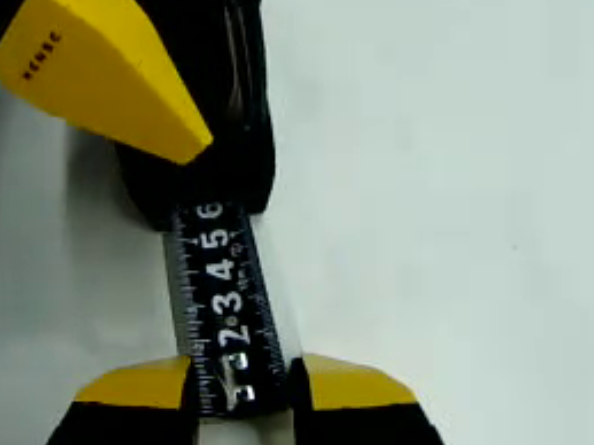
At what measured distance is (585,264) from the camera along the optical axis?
0.155m

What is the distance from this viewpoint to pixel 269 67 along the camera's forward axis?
0.189 m

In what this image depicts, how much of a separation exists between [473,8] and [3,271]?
0.774 feet

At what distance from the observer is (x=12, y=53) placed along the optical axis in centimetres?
8.0

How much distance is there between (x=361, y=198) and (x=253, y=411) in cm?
7.9

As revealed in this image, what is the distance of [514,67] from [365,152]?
89mm

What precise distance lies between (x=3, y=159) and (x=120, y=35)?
0.110 meters

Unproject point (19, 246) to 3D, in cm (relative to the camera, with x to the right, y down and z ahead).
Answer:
(-9.3, 1.1, 14.6)

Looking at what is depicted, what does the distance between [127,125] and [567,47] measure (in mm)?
216

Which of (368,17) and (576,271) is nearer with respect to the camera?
(576,271)

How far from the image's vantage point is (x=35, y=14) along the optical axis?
2.99 inches

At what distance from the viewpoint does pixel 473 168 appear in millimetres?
171

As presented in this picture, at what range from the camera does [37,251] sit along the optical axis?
0.146 meters

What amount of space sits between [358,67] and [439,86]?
0.113ft

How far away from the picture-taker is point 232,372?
11.8cm

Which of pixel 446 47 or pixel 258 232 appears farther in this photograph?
pixel 446 47

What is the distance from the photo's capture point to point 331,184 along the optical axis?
165mm

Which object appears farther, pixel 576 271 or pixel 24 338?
pixel 576 271

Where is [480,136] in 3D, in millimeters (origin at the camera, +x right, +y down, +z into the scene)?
(72, -31, 178)

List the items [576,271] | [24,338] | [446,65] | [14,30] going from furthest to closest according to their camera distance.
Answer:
[446,65]
[576,271]
[24,338]
[14,30]

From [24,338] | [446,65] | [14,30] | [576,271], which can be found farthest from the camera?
[446,65]

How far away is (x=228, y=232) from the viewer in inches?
5.38

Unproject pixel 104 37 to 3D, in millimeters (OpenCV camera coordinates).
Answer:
(-36, -34, 82)
